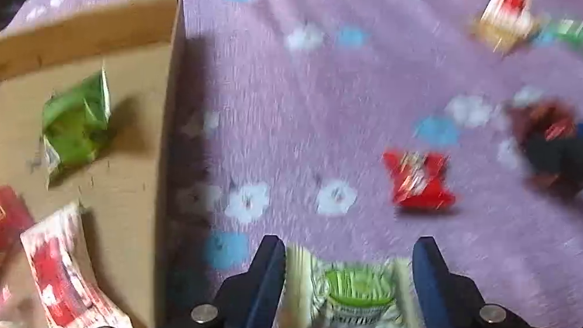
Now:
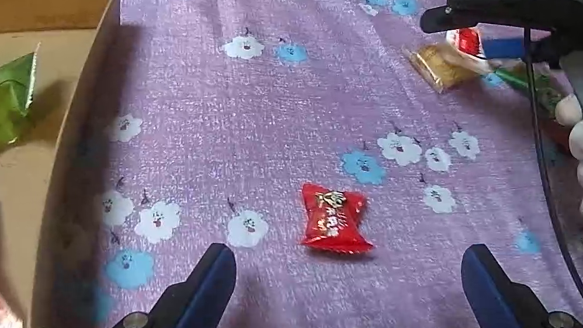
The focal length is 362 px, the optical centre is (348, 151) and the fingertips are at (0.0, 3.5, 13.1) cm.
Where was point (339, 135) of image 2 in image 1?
[410, 104]
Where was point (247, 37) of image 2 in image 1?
[307, 28]
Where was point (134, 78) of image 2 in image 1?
[203, 79]
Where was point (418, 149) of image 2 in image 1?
[488, 108]
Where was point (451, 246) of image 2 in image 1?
[533, 194]
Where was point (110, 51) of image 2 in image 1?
[183, 56]
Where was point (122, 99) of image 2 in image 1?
[196, 99]
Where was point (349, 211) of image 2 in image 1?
[431, 171]
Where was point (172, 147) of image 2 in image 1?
[252, 135]
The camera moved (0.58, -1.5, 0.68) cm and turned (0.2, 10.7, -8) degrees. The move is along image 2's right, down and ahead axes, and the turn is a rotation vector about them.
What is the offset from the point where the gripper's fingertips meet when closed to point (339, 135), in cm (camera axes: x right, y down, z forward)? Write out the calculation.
Same point in image 1: (410, 104)
Lens distortion: small
Without the rotation = (410, 104) rotated by (-0.2, -10.7, 8) degrees = (348, 110)
Parallax in y = 110 - 135 = -25 px
Pixels from centre = 110 - 151 = -41 px
Depth = (focal length * move down - pixels from centre * move ahead) / parallax = (362 * (-1.5) - (-41) * 0.68) / (-25) = (-543 - (-27.88)) / (-25) = -515.12 / (-25) = 20.6 cm
Right of the camera = (x - centre x) * depth / focal length = (339 - 348) * 20.6 / 362 = -0.5 cm
Down from the camera = (y - centre y) * depth / focal length = (135 - 151) * 20.6 / 362 = -0.9 cm
From the fingertips = (right, down, depth) - fingertips = (-0.5, -0.9, 20.6) - (0.0, 3.5, 13.1) = (-0.5, -4.4, 7.5) cm
If I closed now, would that point be between the fingertips? no
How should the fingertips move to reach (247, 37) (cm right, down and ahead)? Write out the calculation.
Same point in image 1: (307, 28)
Lens distortion: too large to triangulate
Estimated depth ~ 22.3 cm
Right of the camera ~ -6.6 cm
Down from the camera ~ -7.5 cm
From the fingertips = (right, down, depth) - fingertips = (-6.6, -7.5, 22.3) - (0.0, 3.5, 13.1) = (-6.6, -11.0, 9.2) cm
If I closed now, would that point be between the fingertips? no
